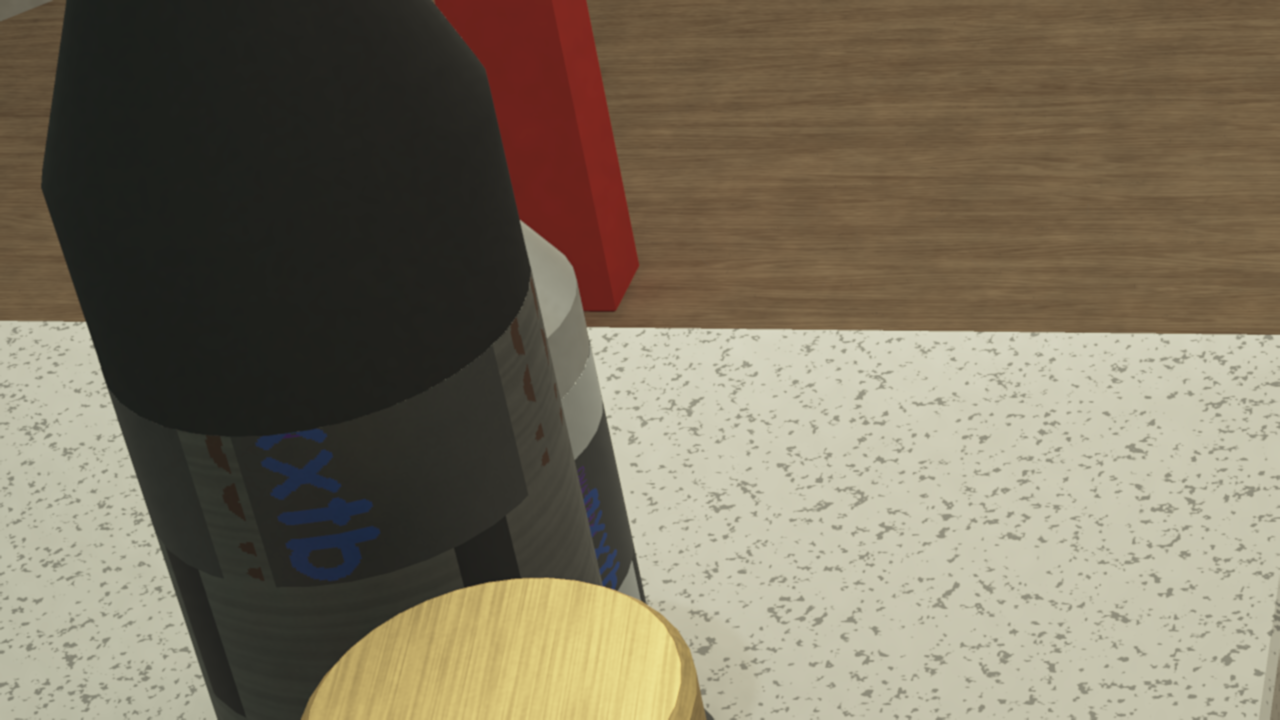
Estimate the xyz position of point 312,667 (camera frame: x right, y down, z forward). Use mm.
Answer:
(-56, 53, 468)

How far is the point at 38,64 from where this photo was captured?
3.046m

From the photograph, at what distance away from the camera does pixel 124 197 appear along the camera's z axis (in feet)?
1.395

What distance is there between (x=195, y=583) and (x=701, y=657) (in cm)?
17.1

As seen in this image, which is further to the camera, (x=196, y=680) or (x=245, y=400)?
(x=196, y=680)

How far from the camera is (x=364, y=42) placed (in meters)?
0.425

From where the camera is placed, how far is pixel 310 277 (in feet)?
1.397

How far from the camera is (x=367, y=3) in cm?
42.7

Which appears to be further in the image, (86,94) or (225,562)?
(225,562)

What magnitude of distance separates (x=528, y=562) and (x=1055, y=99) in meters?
2.165

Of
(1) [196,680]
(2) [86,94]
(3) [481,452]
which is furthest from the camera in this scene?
(1) [196,680]

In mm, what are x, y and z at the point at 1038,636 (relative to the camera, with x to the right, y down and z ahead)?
(88, 61, 599)

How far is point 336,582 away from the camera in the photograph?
45.7 centimetres

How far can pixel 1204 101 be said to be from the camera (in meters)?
2.527

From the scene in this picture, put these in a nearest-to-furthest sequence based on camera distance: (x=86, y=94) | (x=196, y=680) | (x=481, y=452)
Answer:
(x=86, y=94), (x=481, y=452), (x=196, y=680)

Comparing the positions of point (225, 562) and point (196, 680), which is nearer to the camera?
point (225, 562)

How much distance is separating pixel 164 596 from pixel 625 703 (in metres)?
0.307

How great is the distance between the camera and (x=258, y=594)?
462 mm

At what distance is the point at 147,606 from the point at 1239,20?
2139mm

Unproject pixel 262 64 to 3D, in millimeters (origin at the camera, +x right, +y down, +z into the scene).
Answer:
(-58, -45, 417)

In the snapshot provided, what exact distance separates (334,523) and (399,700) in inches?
2.49

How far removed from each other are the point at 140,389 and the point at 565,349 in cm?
12.1

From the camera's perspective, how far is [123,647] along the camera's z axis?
654mm
